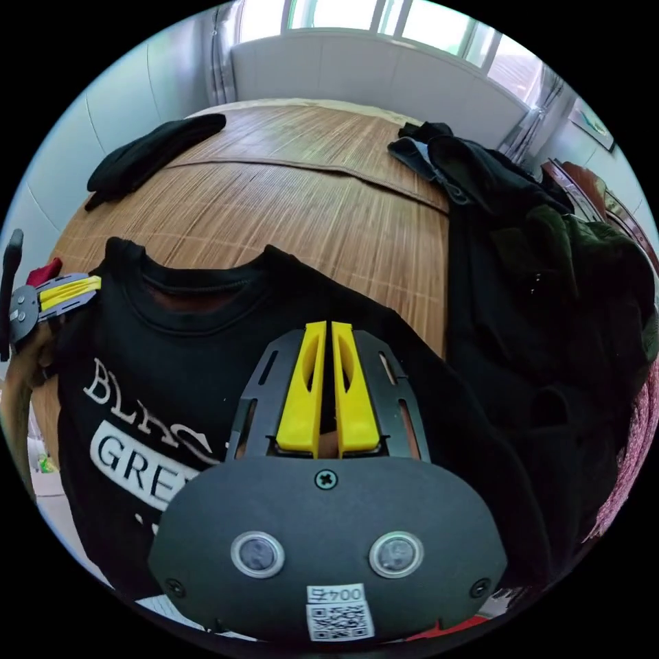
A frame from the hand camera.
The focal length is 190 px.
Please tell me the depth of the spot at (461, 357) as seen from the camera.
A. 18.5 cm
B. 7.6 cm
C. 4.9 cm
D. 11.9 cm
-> A.
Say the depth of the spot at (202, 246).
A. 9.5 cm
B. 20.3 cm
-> B.
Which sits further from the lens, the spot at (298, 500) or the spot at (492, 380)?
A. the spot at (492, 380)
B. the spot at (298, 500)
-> A.
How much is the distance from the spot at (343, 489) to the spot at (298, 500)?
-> 1.3 cm
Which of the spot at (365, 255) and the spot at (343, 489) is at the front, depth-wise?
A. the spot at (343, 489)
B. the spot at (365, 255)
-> A.
